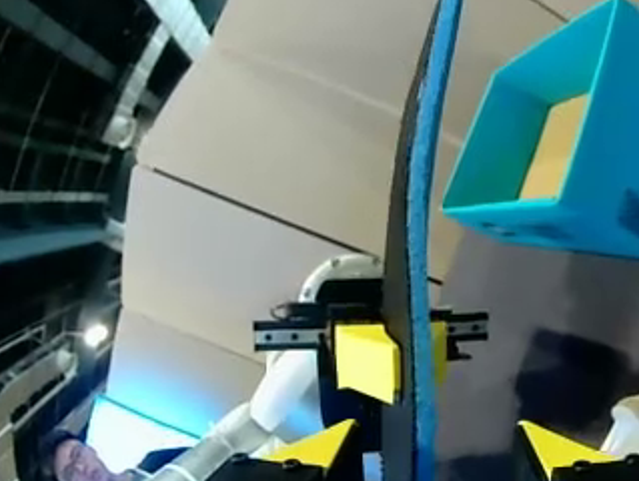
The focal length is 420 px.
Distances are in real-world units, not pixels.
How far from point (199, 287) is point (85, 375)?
5422 mm

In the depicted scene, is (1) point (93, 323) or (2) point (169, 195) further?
(1) point (93, 323)

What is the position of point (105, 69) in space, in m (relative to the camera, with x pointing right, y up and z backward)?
(-2.956, 2.196, -4.722)

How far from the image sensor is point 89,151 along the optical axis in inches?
210.02

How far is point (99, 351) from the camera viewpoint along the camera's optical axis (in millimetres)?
5941

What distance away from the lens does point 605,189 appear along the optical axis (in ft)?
1.153

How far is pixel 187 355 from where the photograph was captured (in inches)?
79.42

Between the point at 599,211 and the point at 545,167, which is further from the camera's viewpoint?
the point at 545,167

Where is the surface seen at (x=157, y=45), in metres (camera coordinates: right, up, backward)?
(-2.329, 2.556, -4.961)

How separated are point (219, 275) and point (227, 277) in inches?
1.51

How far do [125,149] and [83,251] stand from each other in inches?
63.84

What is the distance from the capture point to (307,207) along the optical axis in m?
1.726

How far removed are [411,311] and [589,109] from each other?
1.206ft

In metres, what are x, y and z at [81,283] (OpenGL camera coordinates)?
(-3.858, -0.573, -5.921)

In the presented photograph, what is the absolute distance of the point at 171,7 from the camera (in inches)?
183.26

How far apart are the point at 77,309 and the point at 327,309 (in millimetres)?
6971

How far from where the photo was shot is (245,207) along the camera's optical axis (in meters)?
1.697

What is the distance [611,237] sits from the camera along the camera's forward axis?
36.3 centimetres

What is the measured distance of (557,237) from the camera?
0.475 m

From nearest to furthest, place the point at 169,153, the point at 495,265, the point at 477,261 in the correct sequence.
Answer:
the point at 495,265 < the point at 477,261 < the point at 169,153

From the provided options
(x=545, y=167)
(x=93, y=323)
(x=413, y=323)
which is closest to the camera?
(x=413, y=323)

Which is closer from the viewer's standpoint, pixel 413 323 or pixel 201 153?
pixel 413 323

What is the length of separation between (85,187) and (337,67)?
17.154ft
